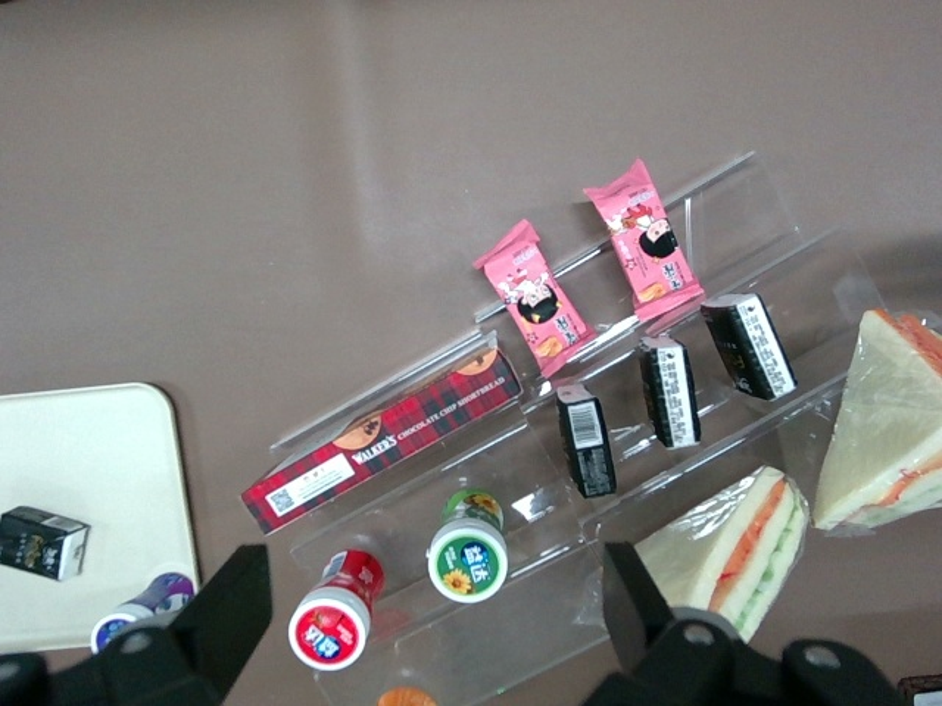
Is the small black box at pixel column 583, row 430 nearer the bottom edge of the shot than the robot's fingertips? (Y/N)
N
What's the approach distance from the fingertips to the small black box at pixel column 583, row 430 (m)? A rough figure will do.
0.24 meters
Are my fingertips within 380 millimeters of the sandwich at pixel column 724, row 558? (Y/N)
Y
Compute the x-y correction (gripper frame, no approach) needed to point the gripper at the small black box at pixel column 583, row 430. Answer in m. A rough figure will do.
0.08 meters right, 0.03 meters down
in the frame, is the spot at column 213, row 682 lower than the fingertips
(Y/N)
Y
